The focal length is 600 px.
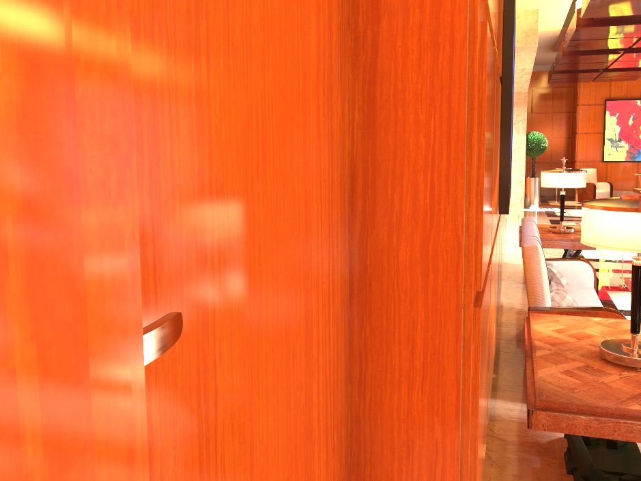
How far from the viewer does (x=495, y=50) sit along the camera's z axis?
7.86ft

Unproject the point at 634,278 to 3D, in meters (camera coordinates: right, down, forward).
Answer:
(1.30, 0.16, 2.49)

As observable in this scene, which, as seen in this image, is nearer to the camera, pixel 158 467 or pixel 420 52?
pixel 158 467

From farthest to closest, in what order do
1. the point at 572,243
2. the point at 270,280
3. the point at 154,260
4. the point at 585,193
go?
1. the point at 585,193
2. the point at 572,243
3. the point at 270,280
4. the point at 154,260

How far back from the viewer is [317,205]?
1.46m

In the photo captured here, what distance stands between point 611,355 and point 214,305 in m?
2.07

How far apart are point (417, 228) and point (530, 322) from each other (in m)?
1.72

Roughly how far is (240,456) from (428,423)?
81 centimetres

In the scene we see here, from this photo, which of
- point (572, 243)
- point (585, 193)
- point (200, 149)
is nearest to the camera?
point (200, 149)

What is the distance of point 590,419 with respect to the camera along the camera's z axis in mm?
2090

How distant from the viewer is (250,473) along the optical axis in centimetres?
114

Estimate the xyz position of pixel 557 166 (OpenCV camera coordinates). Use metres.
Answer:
(7.65, -2.38, 19.36)

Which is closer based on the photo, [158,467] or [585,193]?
[158,467]

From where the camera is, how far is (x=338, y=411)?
67.1 inches

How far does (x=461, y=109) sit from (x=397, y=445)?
98 centimetres

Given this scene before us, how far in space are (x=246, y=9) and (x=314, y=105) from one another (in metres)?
0.39

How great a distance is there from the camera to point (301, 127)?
52.3 inches

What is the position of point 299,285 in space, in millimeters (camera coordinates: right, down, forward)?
(-47, 100, 1354)

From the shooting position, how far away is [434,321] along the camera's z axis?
1704mm

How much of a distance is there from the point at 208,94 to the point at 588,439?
8.84ft

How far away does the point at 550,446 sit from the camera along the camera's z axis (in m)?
3.08

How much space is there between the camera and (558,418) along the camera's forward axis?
6.97 ft

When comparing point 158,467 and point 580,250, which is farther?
point 580,250
